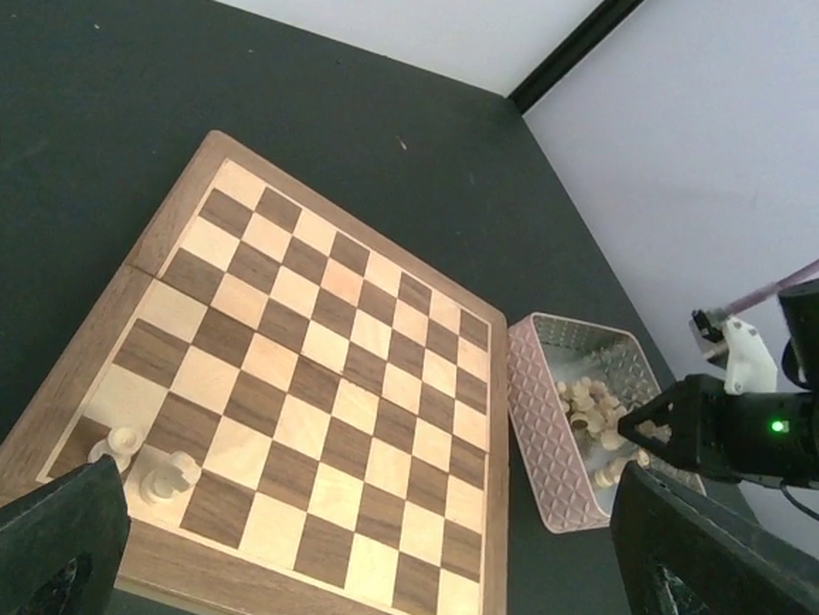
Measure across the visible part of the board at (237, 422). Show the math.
Actual size ~ 28.4 cm
Edge pixels: (85, 323), (503, 596)
Size in the image = sqrt((503 - 85)**2 + (596 - 323)**2) = 499 px
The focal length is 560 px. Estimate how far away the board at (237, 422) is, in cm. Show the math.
Distance from the camera = focal length * actual size / size in the image = 560 * 28.4 / 499 = 31.9 cm
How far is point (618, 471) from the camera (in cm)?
47.5
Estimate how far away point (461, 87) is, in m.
0.745
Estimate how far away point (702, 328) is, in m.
0.427
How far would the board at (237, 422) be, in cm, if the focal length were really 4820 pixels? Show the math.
Distance from the camera = focal length * actual size / size in the image = 4820 * 28.4 / 499 = 274.3 cm
